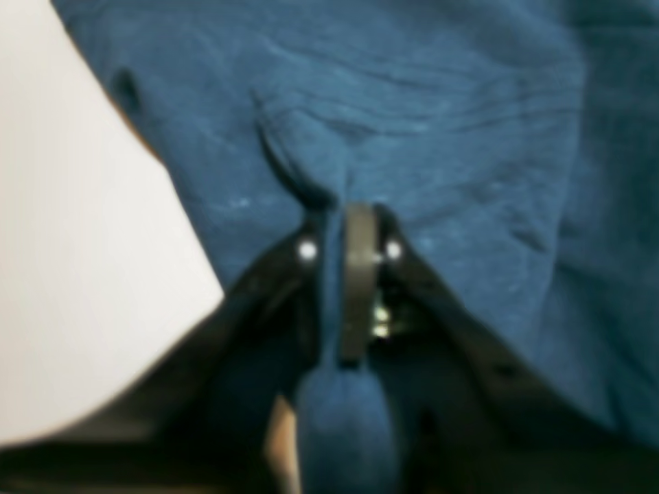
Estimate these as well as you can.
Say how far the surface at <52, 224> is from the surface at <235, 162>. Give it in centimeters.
8.4
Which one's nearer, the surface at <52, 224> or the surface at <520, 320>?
surface at <520, 320>
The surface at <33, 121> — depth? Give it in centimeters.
16.2
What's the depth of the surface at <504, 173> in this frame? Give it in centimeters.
12.0
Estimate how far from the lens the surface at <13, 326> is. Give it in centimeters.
14.8
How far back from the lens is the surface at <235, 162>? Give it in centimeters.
13.0
